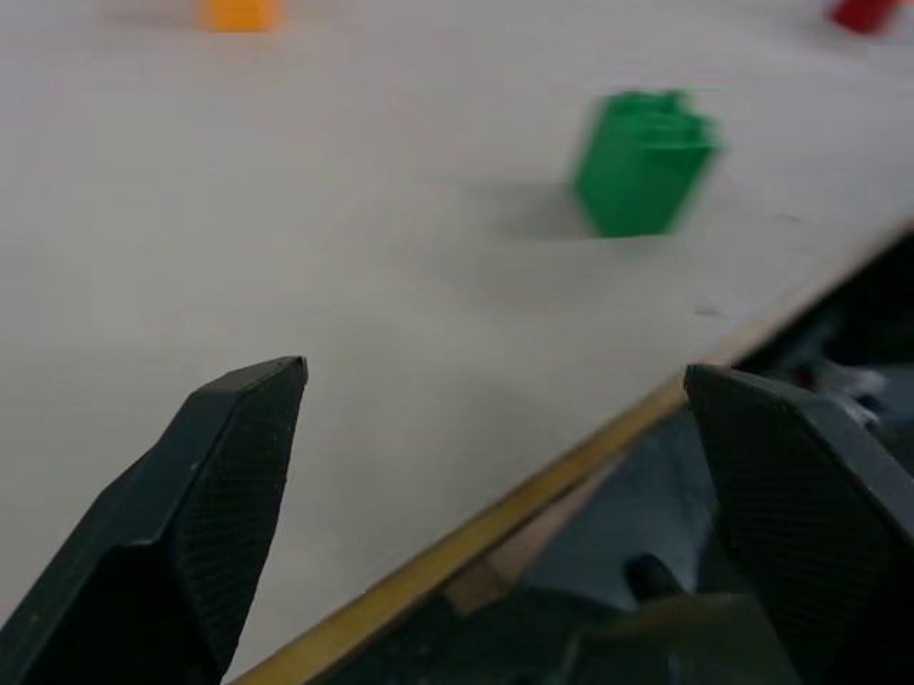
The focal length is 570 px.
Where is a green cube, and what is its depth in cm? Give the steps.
Pixel: (649, 153)
Endpoints: (597, 226), (680, 93)
Size in pixels = √((680 − 597)² + (226 − 93)²) = 157 px
True size ≈ 5.3 cm
Distance = focal length × true size / size in pixels = 570 × 5.3 / 157 = 19.2 cm
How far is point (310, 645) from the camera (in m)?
0.114
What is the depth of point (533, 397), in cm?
15.4
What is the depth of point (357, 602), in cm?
11.9
